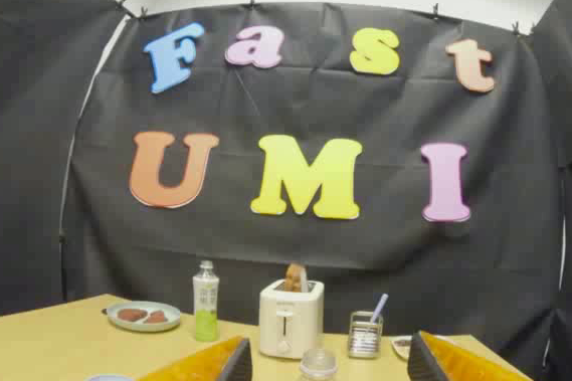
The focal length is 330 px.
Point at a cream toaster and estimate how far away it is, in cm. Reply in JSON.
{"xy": [291, 320], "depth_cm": 61.6}
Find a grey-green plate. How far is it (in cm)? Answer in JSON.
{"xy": [143, 316], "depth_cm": 67.1}
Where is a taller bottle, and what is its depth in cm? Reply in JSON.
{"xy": [205, 303], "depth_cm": 67.7}
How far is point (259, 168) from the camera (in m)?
0.959
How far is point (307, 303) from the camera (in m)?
0.629
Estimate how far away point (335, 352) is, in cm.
66.2
